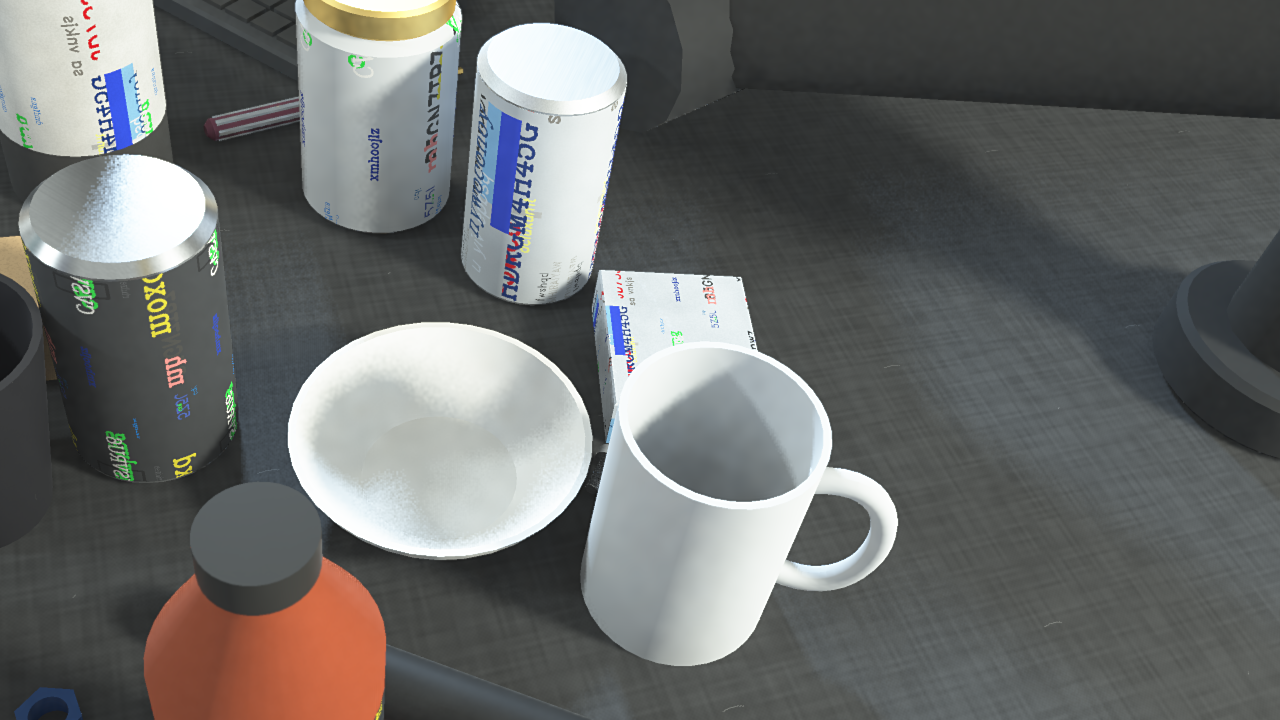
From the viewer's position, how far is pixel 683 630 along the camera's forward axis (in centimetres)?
47.7

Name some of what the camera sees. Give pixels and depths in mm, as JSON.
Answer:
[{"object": "bowl", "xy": [440, 440], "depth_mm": 548}, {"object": "mug", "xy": [702, 550], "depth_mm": 439}]

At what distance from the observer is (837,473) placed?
45.7 centimetres

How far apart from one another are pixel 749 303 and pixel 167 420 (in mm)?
292

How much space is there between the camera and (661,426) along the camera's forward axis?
19.65 inches

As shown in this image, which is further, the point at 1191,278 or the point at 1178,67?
the point at 1191,278

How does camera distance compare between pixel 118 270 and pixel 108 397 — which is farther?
pixel 108 397

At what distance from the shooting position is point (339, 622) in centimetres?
32.3

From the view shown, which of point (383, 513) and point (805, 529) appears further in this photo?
point (805, 529)

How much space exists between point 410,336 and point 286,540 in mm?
256

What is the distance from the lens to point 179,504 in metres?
0.509

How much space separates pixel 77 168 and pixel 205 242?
0.188 ft

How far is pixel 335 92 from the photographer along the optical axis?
570 mm

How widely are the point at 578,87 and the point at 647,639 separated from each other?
0.763 feet

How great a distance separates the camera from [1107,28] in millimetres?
524

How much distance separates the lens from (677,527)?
434mm

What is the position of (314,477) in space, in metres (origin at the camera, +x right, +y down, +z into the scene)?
(-0.129, 0.047, 0.499)

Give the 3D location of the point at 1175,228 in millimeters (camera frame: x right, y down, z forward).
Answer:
(319, -78, 752)
